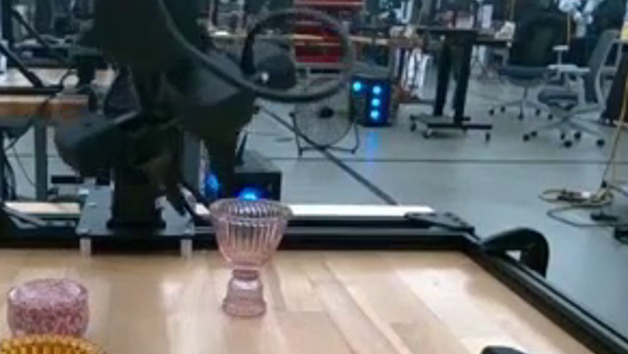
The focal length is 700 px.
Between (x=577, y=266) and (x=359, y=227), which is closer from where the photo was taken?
(x=359, y=227)

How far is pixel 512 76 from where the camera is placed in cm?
554.1

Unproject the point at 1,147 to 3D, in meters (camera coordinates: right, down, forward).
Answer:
(-0.916, -0.094, 1.959)

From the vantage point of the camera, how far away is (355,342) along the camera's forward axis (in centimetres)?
56.5

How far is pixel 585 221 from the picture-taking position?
14.216 feet

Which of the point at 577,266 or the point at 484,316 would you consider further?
the point at 577,266

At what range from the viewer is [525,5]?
5.466m

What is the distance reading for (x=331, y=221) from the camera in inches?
33.07

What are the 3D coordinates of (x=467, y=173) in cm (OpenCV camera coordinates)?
(94.7, -0.7, 475.5)

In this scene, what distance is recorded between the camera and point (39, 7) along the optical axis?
3280 millimetres

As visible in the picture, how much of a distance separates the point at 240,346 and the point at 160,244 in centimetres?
23.6

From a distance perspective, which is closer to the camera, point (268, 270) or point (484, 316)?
point (484, 316)

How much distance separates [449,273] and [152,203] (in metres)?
0.319

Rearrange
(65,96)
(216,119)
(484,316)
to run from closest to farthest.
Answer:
1. (216,119)
2. (484,316)
3. (65,96)

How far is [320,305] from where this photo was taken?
0.634 m

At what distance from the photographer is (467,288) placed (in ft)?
2.332

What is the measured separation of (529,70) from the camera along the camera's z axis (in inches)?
216.31

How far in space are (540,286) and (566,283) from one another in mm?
2816

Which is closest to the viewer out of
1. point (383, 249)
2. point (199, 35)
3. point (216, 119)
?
point (199, 35)

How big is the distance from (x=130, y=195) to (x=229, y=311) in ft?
0.693

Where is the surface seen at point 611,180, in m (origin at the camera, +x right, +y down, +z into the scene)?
(1.814, 0.042, 4.794)

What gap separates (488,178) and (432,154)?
1.987 ft

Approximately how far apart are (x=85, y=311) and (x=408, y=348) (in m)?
0.254
